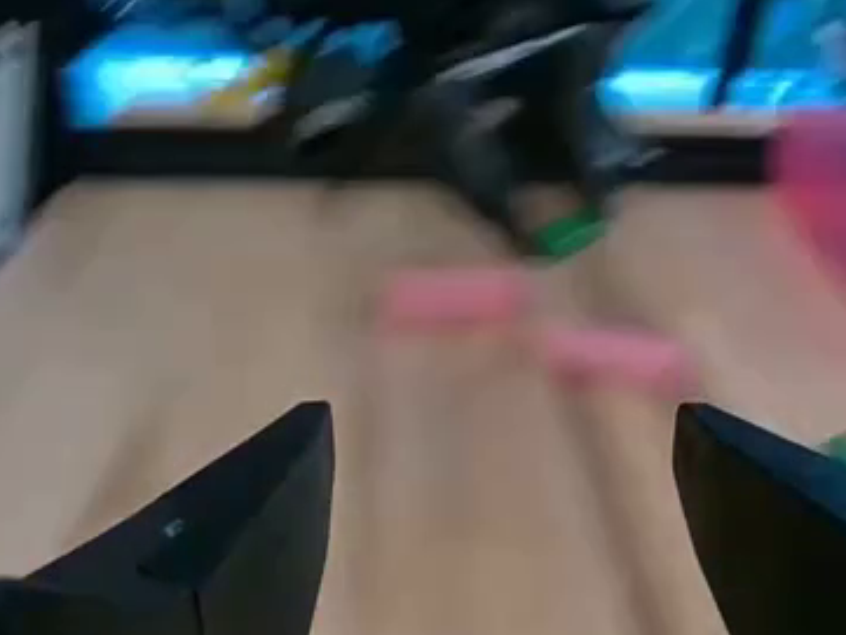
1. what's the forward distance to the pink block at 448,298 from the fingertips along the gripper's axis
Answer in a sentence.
I'd say 32.9cm.
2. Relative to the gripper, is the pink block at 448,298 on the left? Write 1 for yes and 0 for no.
1
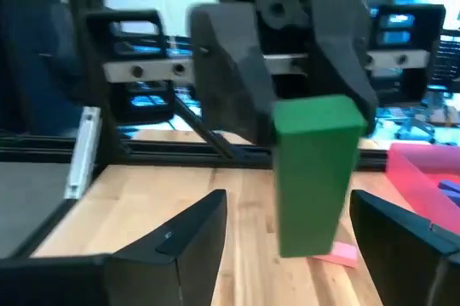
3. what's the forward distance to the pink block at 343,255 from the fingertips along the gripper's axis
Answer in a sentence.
I'd say 17.4cm.
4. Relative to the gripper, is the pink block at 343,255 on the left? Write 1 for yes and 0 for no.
0
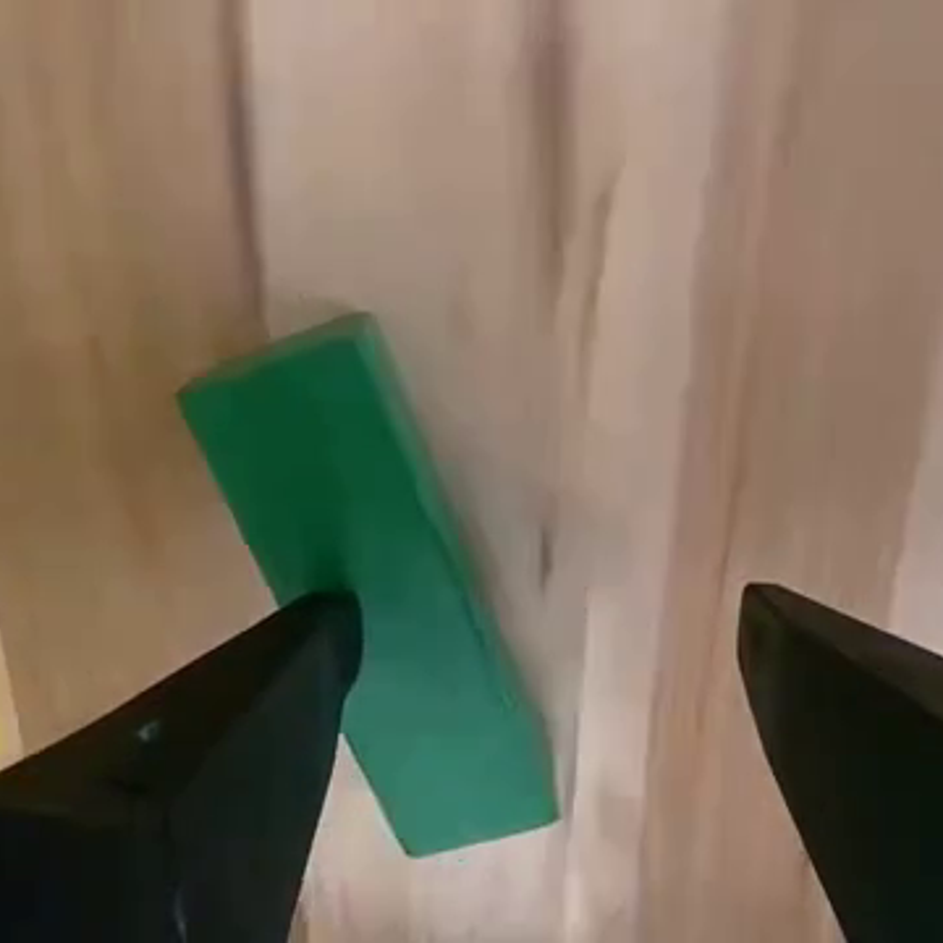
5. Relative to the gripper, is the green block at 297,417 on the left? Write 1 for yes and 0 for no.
1
